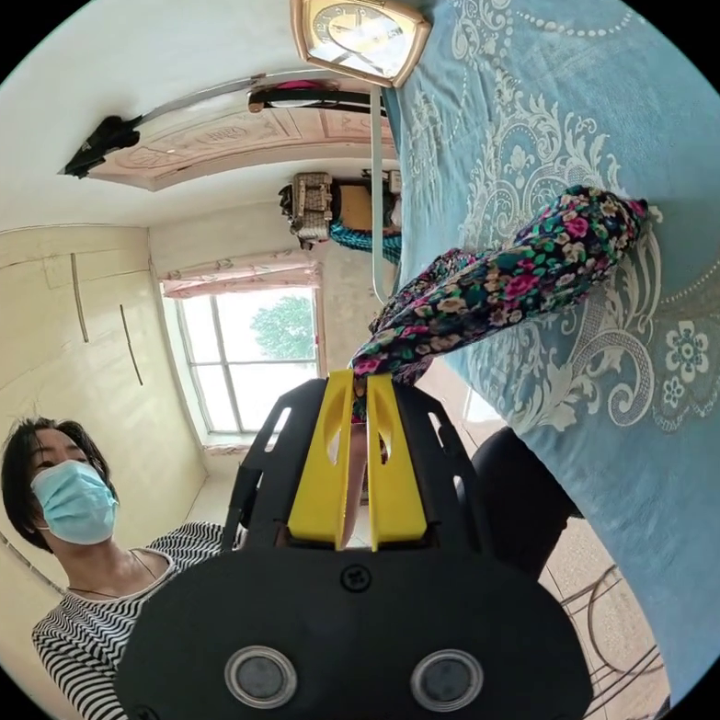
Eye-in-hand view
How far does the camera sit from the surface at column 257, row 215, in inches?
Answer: Estimated at 118.3 in.
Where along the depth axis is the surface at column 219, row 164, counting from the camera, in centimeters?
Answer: Maybe 173.7 cm.
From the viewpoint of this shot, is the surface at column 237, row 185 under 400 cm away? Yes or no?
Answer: Yes.
